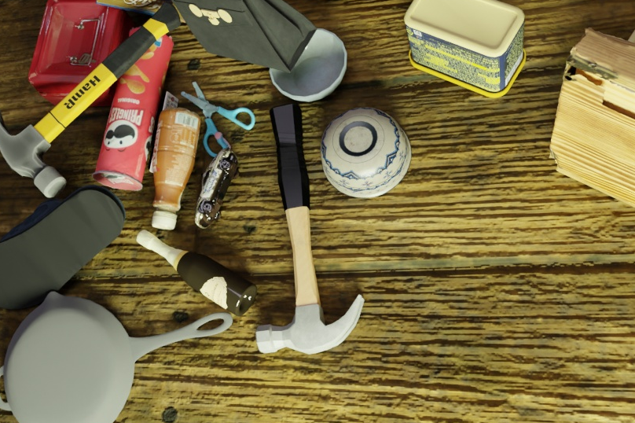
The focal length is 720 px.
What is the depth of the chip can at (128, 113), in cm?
105.0
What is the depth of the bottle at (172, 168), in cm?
100.1
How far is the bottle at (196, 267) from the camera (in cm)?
94.8
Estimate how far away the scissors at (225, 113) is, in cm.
103.3
